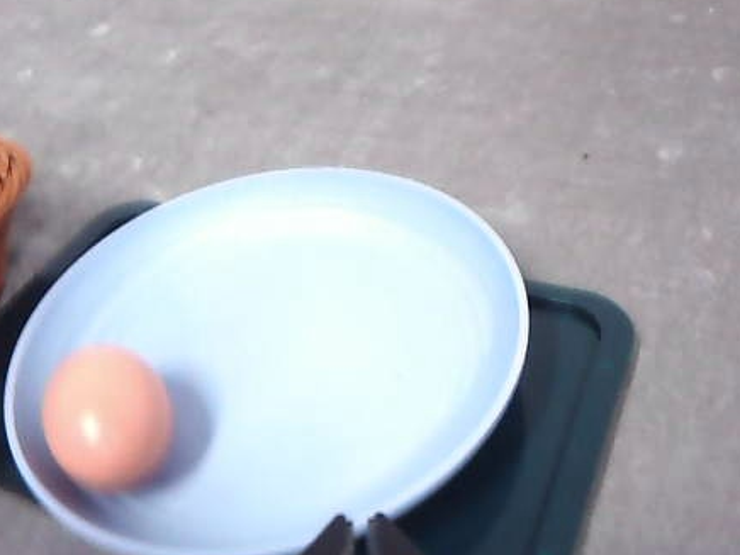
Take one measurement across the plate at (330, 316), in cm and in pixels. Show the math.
Physical span ≈ 19.3 cm
Opposite edges: (15, 462), (517, 266)
Apparent span = sqrt((517 - 15)^2 + (462 - 266)^2) = 539 px
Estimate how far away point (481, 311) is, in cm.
30.1
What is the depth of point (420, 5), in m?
0.526
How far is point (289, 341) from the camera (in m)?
0.318
